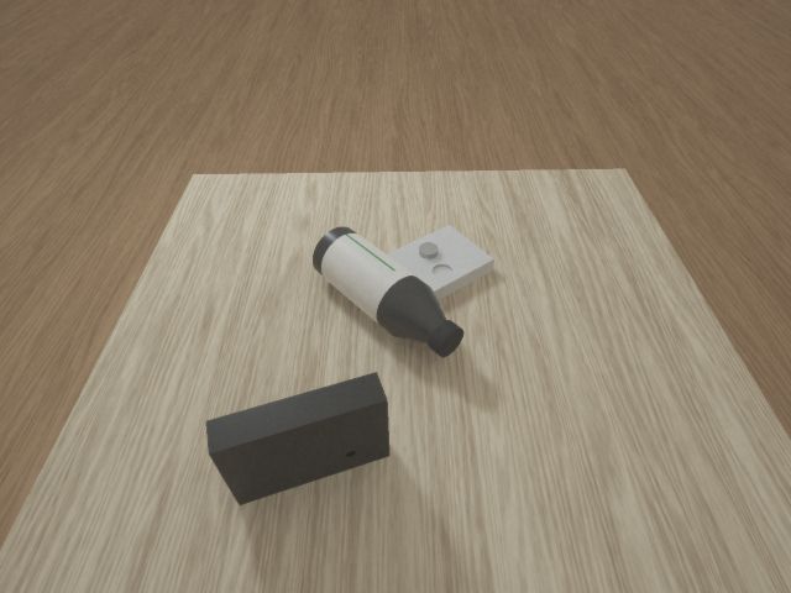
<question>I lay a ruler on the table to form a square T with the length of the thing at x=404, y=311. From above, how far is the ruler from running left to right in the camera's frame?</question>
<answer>41°</answer>
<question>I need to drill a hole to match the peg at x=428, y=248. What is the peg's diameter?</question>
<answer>2.0 cm</answer>
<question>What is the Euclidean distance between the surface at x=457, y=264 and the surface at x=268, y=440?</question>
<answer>27.1 cm</answer>
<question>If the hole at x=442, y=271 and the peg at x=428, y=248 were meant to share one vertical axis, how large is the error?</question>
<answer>3.1 cm</answer>
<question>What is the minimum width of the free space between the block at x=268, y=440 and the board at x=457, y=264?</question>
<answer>14.0 cm</answer>
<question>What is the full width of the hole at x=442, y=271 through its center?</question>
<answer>2.1 cm</answer>
